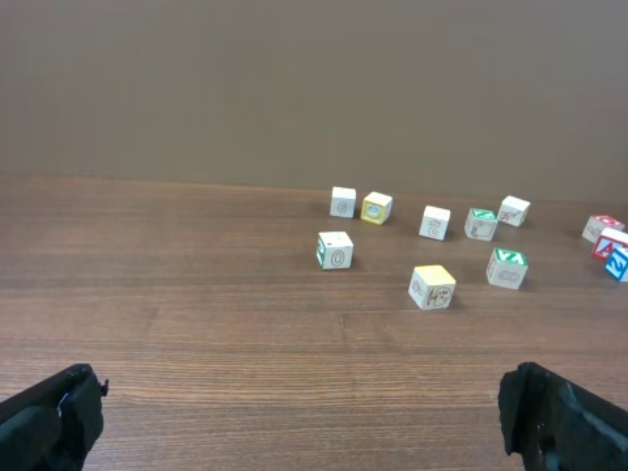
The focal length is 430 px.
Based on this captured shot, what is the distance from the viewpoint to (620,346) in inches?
15.24

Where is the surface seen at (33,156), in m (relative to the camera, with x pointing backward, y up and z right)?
(-0.575, 0.109, -0.387)

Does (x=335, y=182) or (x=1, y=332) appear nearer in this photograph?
(x=1, y=332)

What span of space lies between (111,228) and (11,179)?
21.1cm

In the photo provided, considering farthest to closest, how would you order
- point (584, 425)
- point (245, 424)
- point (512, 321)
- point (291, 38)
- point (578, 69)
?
point (578, 69)
point (291, 38)
point (512, 321)
point (245, 424)
point (584, 425)

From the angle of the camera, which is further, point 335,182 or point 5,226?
point 335,182

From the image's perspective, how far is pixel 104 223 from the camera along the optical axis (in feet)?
1.600

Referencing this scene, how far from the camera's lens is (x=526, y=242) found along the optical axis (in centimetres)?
54.8

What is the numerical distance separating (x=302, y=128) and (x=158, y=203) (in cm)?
21.8

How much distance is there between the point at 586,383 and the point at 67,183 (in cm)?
62.9

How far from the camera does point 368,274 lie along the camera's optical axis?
448 millimetres

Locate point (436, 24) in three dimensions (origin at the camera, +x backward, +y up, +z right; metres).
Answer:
(-0.538, 0.268, 0.155)

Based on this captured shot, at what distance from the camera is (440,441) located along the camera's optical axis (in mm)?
283

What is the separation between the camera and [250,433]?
27.3 centimetres

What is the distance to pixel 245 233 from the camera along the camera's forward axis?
1.633 ft

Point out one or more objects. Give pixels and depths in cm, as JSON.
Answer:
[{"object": "yellow-topped cube", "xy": [433, 284], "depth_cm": 39.3}]

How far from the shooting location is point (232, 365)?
32.3cm

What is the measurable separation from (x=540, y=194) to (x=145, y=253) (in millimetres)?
589
